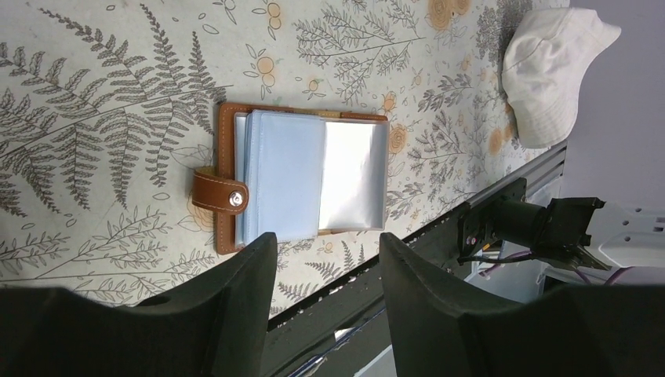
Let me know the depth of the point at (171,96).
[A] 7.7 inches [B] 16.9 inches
A

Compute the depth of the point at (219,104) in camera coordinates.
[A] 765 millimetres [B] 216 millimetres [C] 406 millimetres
B

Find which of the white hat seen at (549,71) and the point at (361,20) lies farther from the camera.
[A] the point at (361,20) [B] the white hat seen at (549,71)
B

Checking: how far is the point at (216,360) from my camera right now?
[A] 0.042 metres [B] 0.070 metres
B

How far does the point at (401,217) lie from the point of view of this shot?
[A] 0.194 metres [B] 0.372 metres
B

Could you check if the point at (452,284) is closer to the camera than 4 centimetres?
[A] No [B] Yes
A

